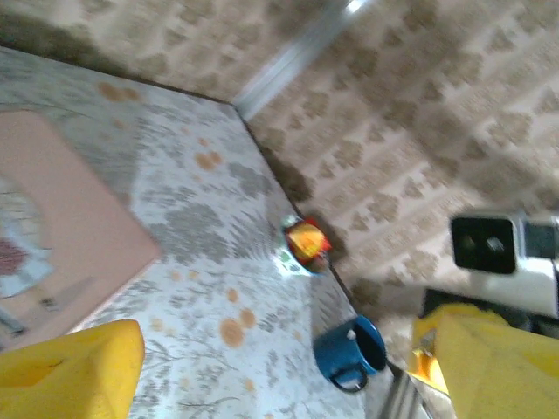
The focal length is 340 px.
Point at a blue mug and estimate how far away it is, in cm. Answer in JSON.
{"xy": [354, 353], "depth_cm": 49.3}
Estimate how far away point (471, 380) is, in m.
0.075
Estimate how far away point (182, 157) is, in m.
0.573
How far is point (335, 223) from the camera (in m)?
0.791
